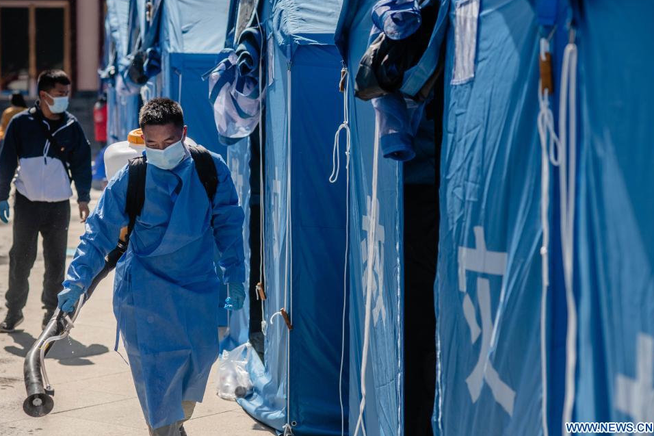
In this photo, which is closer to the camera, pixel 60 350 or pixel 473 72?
pixel 473 72

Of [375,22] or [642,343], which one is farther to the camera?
[375,22]

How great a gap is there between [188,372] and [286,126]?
5.36ft

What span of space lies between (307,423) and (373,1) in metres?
2.45

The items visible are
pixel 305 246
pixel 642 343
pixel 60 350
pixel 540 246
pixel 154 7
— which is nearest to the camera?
pixel 642 343

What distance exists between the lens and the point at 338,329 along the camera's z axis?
5317mm

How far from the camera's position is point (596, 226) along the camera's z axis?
6.46 feet

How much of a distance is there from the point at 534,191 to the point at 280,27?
330 centimetres

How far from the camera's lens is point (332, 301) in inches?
209

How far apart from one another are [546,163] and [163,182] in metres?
2.28

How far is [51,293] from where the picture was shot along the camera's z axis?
25.1ft

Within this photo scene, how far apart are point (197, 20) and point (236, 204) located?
484 centimetres

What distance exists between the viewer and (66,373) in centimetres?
649

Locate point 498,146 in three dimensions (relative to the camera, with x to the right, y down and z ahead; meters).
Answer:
(0.44, -0.18, 2.48)

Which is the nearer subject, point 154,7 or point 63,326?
point 63,326

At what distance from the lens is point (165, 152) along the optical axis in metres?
4.03

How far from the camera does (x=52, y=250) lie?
7.50 meters

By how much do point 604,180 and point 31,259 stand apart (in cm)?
625

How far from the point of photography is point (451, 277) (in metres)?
2.89

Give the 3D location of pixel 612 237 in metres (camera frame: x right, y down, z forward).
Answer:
(0.57, 0.04, 1.91)

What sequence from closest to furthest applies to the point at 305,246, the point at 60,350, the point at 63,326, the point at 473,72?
the point at 473,72 → the point at 63,326 → the point at 305,246 → the point at 60,350

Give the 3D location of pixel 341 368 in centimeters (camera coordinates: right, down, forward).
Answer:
(7, 76, 484)

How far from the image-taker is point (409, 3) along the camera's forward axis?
298cm
